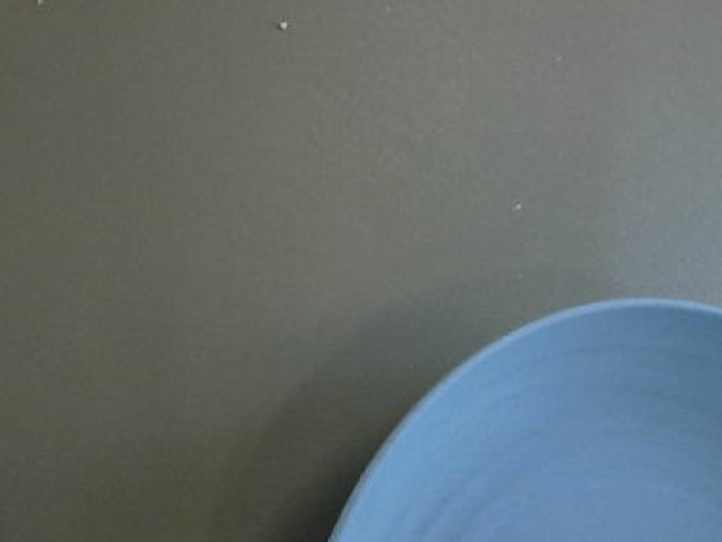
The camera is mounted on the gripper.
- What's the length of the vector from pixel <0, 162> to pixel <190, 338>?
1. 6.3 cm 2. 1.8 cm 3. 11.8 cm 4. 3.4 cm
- 1
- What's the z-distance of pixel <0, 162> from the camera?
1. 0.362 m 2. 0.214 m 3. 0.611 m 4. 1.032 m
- 2
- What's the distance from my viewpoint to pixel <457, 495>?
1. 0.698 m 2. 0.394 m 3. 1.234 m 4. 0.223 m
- 4
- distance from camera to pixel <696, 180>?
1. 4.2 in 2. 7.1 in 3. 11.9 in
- 3
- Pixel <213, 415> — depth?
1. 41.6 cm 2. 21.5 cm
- 2
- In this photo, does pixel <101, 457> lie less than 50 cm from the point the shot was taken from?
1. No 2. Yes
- 2
